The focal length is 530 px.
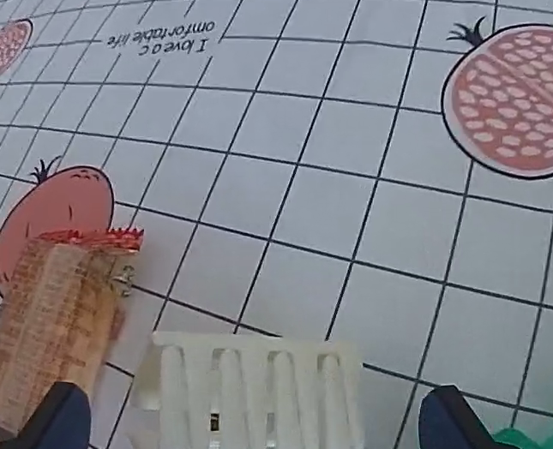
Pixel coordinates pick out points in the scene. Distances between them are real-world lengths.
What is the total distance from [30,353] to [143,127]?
10.7 centimetres

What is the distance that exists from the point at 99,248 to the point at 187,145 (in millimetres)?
56

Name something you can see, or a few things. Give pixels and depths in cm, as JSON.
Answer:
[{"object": "white clip", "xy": [254, 414], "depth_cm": 10.5}]

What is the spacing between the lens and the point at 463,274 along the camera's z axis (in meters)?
0.145

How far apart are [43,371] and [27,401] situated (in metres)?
0.011

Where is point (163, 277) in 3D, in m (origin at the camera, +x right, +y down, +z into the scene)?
(-0.039, 0.018, 0.180)

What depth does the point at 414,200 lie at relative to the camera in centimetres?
16.1

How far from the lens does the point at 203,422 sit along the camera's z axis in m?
0.100

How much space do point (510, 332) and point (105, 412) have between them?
13.1 centimetres

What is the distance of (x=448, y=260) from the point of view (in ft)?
0.486

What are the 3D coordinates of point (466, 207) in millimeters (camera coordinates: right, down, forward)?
(58, -5, 153)

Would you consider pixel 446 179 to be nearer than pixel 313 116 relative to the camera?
Yes

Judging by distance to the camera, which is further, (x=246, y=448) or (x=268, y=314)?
(x=268, y=314)

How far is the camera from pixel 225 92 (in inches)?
8.24

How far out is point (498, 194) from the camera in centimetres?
15.1

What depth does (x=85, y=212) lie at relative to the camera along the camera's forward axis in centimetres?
20.7

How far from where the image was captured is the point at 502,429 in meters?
0.123

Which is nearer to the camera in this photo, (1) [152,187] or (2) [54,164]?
(1) [152,187]
